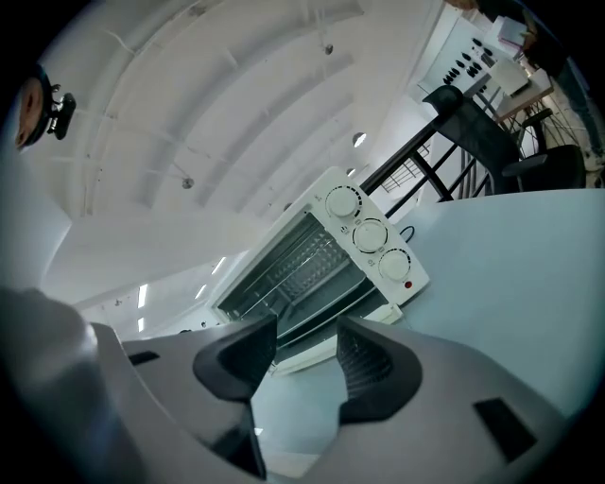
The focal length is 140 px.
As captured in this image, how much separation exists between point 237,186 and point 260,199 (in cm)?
102.3

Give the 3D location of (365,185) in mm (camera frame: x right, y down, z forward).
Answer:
(337, -342, 737)

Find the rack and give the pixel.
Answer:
(303, 265)

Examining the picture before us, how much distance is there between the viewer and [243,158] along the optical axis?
2986 millimetres

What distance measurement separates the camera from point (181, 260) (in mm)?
2119

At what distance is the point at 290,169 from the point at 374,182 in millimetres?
4240

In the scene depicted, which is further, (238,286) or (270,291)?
(270,291)

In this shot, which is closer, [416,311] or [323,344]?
[416,311]

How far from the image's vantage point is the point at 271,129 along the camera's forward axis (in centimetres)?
282.3

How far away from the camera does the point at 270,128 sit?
2772mm

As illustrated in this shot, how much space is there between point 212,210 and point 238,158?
157.8cm

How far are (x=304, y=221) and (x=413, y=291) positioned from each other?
0.223 meters

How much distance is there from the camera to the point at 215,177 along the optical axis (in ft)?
9.290

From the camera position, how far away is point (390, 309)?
0.215 meters

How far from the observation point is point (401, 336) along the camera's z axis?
0.207 ft

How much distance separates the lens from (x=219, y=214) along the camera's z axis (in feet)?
12.284

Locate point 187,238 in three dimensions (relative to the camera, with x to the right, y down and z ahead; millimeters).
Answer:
(-2448, -160, 2476)
